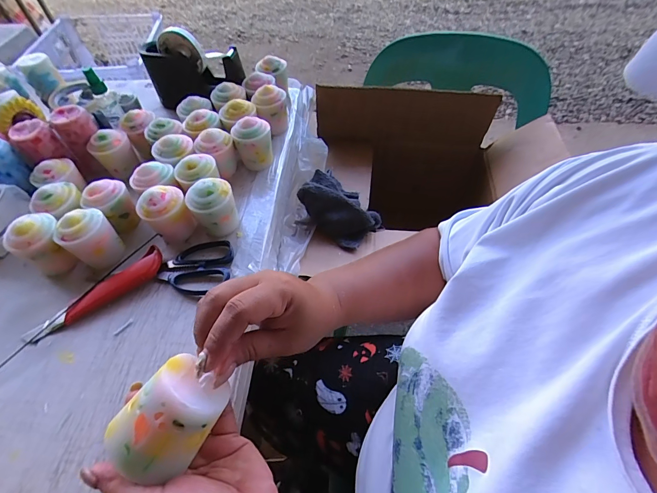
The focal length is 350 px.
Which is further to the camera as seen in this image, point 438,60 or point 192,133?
point 438,60

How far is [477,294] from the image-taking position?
0.257 metres

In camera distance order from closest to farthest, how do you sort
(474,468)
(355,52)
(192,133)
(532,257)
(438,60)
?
(474,468) → (532,257) → (192,133) → (438,60) → (355,52)

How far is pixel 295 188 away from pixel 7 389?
46.1cm

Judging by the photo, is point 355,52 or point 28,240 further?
point 355,52

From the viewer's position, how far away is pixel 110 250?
440 mm

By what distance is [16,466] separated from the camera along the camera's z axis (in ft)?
1.041

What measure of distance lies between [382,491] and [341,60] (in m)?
2.583

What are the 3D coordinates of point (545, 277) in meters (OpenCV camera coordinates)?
(0.142, 0.020, 0.225)

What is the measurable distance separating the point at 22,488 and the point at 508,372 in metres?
0.416

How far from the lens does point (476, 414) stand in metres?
0.221

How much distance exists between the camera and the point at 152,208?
42.1 centimetres

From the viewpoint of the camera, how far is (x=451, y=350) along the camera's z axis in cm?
24.9

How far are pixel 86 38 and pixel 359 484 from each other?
4.749 ft

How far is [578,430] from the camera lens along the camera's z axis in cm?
17.4

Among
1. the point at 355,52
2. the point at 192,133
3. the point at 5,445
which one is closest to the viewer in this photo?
the point at 5,445

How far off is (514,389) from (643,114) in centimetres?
241.2

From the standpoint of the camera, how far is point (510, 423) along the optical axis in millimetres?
200

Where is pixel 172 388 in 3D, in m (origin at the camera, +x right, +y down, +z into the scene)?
(-0.093, 0.084, 0.206)

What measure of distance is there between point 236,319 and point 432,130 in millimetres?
629

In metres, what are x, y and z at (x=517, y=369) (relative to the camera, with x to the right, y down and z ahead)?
(0.117, 0.076, 0.214)

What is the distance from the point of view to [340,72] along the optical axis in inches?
91.07

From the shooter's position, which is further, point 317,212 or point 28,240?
point 317,212
